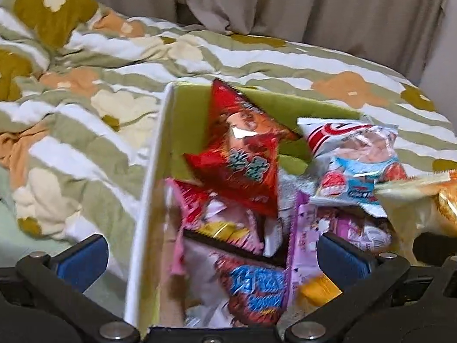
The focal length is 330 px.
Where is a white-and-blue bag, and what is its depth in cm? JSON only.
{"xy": [353, 161], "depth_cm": 27.2}
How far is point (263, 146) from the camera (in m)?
0.291
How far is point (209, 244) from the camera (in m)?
0.235
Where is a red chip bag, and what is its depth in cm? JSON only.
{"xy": [240, 156], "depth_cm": 28.7}
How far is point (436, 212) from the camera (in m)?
0.151
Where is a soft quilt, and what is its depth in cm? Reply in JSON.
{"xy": [0, 121], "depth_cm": 59.7}
